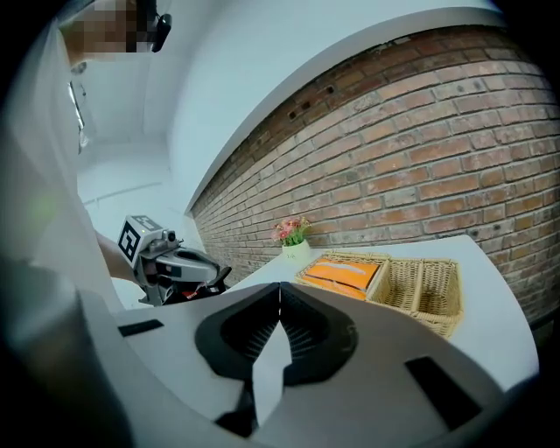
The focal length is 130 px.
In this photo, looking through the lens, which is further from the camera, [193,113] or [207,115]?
[193,113]

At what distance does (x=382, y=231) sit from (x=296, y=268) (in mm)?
361

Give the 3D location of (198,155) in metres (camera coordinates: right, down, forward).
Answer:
(-0.688, -0.557, 0.931)

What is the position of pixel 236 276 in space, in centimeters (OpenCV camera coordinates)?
(-54.0, 67.1, 150.8)

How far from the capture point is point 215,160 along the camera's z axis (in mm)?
789

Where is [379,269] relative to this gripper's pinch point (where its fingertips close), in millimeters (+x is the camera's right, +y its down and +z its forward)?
(193, 36, 103)

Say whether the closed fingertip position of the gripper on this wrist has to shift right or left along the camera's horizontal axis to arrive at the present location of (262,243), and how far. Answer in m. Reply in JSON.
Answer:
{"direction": "left", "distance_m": 0.119}

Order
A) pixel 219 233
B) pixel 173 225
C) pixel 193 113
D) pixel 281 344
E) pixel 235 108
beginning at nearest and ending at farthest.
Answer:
1. pixel 281 344
2. pixel 235 108
3. pixel 193 113
4. pixel 219 233
5. pixel 173 225

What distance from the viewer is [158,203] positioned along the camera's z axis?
1787mm

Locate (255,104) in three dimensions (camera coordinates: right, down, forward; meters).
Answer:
(-0.103, -0.485, 0.436)

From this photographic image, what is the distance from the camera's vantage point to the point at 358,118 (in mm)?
353

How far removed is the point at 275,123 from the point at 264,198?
407 millimetres

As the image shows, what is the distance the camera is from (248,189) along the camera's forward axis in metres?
0.846

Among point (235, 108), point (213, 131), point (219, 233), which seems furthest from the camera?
point (219, 233)

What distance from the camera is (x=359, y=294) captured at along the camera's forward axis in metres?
0.177

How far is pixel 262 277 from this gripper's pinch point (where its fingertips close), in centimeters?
45.6

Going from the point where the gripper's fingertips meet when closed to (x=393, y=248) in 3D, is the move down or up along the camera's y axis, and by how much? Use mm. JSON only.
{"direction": "down", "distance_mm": 39}

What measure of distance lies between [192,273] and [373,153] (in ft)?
1.889

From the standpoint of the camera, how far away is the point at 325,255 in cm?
35.2

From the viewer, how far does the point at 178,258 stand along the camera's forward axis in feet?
0.595

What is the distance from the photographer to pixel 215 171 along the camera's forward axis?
0.963 meters

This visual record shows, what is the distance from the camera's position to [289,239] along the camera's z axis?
1.823 feet

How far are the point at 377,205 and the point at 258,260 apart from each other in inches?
34.93

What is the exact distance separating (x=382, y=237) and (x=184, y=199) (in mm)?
2210

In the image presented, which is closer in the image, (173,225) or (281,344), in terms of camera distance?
(281,344)

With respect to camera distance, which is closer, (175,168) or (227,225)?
(227,225)

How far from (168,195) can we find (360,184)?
2.742 meters
